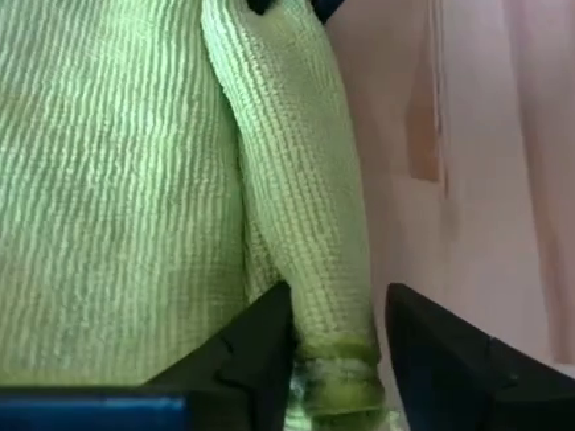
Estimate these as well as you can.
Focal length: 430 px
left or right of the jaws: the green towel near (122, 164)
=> Left.
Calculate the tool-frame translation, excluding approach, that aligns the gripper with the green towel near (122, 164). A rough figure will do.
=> 6cm to the left / 3cm up.
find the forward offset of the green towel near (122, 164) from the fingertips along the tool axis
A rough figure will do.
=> About 1cm.
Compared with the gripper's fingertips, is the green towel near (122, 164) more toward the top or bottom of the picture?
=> Top.
